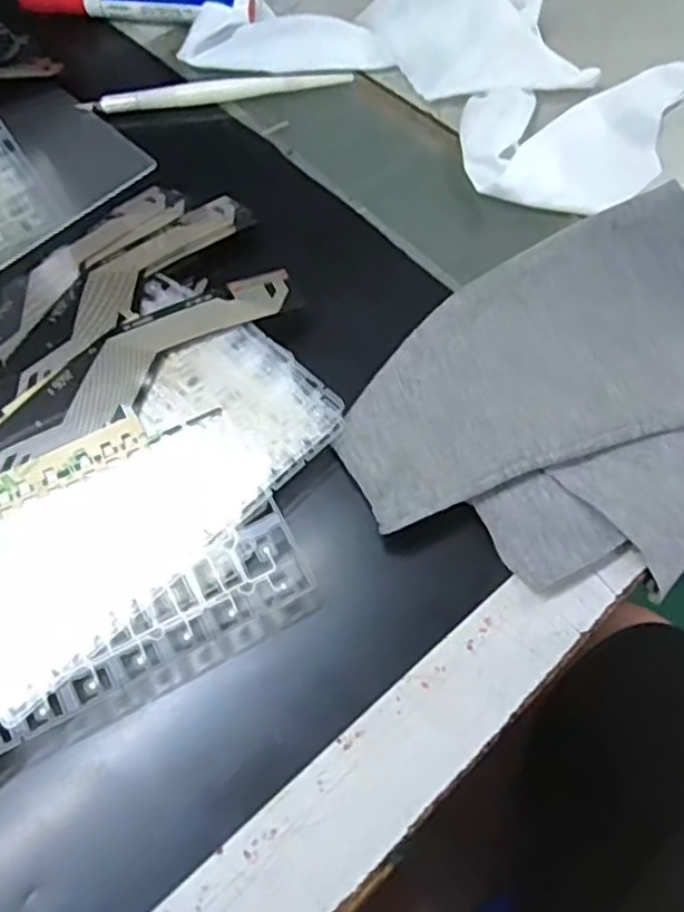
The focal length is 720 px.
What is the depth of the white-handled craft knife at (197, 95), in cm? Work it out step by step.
Edge pixels: (78, 109), (352, 74)
Physical size parallel to the image plane ≈ 14.6 cm
Apparent size = √((352 - 78)² + (109 - 74)²) = 276 px
Distance from the camera = focal length · physical size / apparent size = 720 · 14.6 / 276 = 38.1 cm
